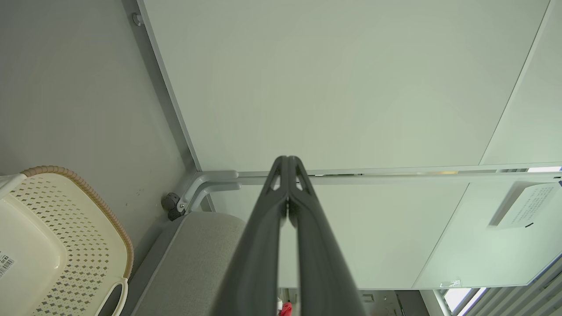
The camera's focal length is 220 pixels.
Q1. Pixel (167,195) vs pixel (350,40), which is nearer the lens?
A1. Pixel (350,40).

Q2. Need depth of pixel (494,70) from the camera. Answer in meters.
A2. ~0.626 meters.

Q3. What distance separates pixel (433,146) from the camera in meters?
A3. ~0.793 meters.

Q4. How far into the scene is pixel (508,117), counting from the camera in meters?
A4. ~0.707 meters.

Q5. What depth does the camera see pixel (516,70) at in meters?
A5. ~0.620 meters.

